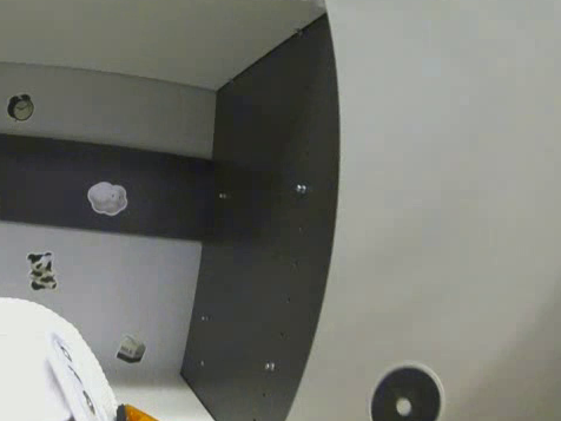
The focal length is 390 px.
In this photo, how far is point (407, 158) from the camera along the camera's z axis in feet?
0.652

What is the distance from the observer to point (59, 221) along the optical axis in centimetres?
37.7

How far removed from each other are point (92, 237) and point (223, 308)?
18.1 centimetres

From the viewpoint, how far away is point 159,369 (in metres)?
0.442

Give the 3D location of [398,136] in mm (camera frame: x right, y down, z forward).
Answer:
(71, -45, 204)

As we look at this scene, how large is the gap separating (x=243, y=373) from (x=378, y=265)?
195 millimetres

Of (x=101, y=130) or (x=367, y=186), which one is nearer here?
(x=367, y=186)

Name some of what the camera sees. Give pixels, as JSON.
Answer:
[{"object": "doors", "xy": [479, 265]}]

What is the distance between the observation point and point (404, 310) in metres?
0.183

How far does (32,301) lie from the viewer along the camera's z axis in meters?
0.357

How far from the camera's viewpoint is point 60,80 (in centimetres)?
37.6

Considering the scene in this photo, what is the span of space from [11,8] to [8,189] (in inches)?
9.35

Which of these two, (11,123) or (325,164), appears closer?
(325,164)

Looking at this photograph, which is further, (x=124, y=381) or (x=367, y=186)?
(x=124, y=381)

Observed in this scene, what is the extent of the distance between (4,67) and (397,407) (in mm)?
524

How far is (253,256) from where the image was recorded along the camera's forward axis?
1.153 feet

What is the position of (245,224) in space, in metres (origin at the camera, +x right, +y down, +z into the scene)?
(-0.035, 0.016, 0.375)

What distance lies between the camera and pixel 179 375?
0.454 metres
